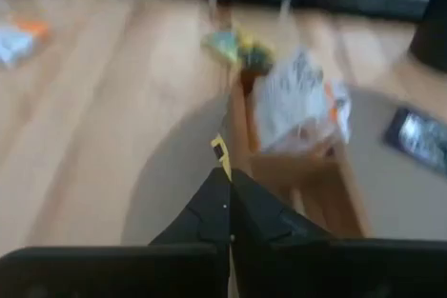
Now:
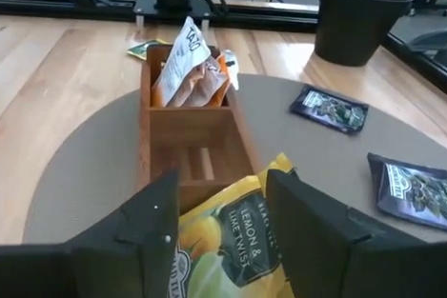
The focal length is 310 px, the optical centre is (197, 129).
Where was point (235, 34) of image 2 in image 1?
[317, 19]
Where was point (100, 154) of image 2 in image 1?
[185, 183]
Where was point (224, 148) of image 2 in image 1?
[319, 194]
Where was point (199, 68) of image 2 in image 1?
[313, 120]
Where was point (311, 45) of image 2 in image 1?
[406, 40]
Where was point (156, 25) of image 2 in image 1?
[229, 4]
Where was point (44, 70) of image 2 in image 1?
[116, 62]
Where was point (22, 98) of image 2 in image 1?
[98, 99]
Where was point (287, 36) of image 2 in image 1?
[376, 26]
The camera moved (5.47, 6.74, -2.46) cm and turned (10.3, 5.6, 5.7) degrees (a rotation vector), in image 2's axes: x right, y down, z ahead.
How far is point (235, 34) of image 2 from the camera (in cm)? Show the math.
Same point in image 1: (317, 19)
Lens distortion: small
Without the rotation = (317, 19) rotated by (-10.3, -5.6, -5.7) degrees = (271, 72)
Shift in y = 72 - 34 = 38 px
Pixels from centre = 72 - 129 = -57 px
Depth = (focal length * move down - pixels from centre * move ahead) / shift = (310 * 6.74 - (-57) * (-2.46)) / 38 = (2089.4 - 140.22) / 38 = 1949.18 / 38 = 51.3 cm
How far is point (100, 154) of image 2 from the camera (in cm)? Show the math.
Same point in image 1: (185, 183)
Lens distortion: small
Without the rotation = (185, 183) rotated by (-10.3, -5.6, -5.7) degrees = (162, 246)
Shift in y = 246 - 154 = 92 px
Pixels from centre = 246 - 129 = 117 px
Depth = (focal length * move down - pixels from centre * move ahead) / shift = (310 * 6.74 - 117 * (-2.46)) / 92 = (2089.4 - (-287.82)) / 92 = 2377.22 / 92 = 25.8 cm
